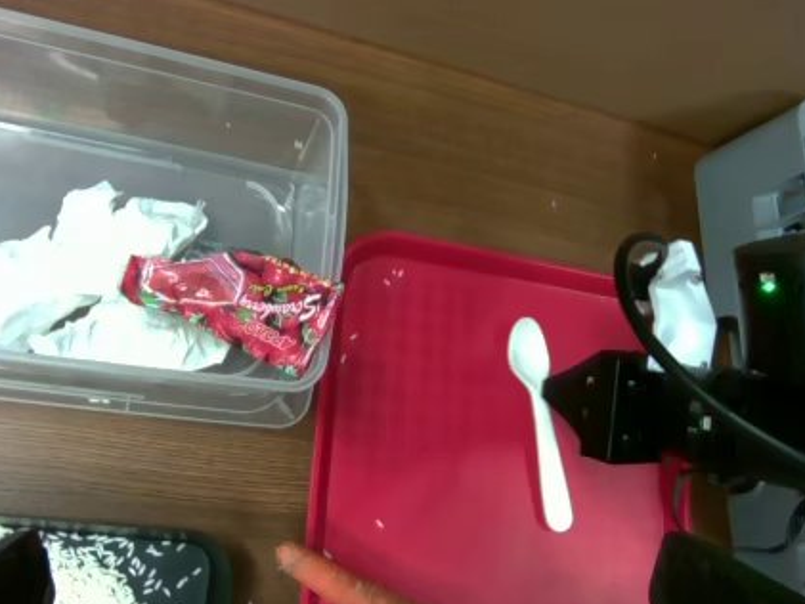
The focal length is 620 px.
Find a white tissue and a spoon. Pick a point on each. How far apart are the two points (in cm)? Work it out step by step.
White tissue: at (136, 335), depth ≈ 38.4 cm
Spoon: at (528, 343), depth ≈ 48.0 cm
Difference in the image plane ≈ 26.9 cm
Depth difference = 48.0 - 38.4 = 9.6 cm
Total distance = √(difference in the image plane² + depth difference²) = √(26.9² + 9.6²) = 28.6 cm
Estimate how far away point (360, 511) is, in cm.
41.9
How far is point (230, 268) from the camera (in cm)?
35.4
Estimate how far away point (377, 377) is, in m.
0.445
